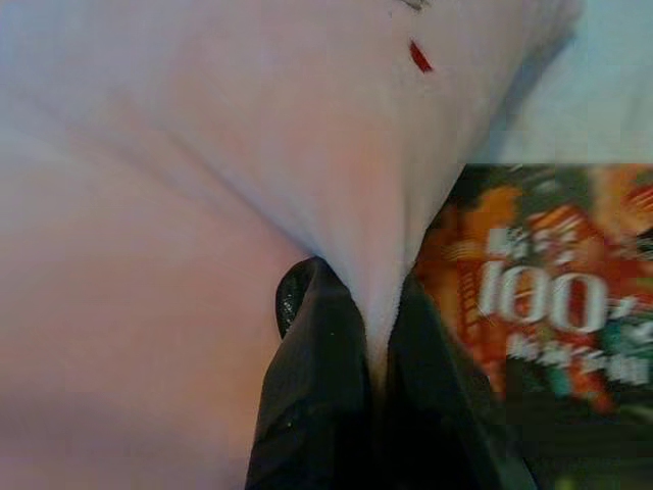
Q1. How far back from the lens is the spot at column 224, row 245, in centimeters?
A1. 10.8 centimeters

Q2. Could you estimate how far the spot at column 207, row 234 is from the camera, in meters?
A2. 0.109 meters

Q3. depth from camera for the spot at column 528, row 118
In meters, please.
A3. 0.222 meters

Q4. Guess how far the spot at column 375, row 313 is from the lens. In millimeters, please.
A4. 70 millimeters

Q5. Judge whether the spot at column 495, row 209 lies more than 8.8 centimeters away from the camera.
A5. Yes

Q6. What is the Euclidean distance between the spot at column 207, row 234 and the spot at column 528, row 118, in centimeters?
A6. 19.0 centimeters

